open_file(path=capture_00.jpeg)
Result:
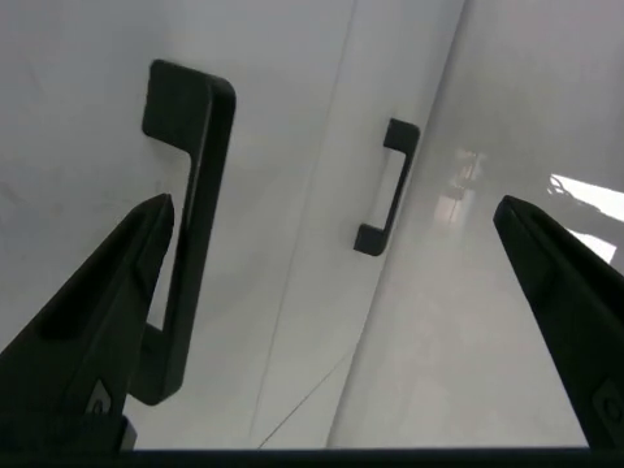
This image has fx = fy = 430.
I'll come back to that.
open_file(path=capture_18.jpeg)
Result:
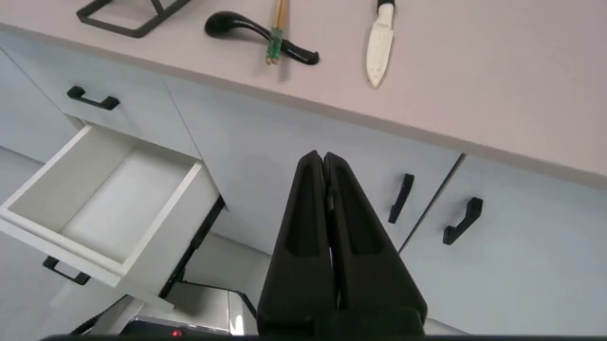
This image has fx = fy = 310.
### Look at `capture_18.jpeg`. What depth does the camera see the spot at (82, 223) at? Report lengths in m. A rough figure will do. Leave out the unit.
0.68

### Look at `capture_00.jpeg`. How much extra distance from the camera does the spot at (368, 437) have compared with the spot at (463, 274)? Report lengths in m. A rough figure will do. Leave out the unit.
0.09

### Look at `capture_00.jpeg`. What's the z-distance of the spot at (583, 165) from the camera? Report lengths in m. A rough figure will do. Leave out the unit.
0.40

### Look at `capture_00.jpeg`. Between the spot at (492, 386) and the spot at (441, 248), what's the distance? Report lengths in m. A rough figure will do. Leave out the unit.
0.16

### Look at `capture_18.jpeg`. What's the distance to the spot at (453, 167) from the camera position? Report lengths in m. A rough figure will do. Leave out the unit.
0.31

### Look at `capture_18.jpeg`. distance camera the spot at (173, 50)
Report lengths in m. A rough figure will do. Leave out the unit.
0.36

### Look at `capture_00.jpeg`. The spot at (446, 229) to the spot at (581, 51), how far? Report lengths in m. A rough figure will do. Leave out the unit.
0.21

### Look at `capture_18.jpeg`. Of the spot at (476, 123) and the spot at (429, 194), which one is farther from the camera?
spot at (429, 194)

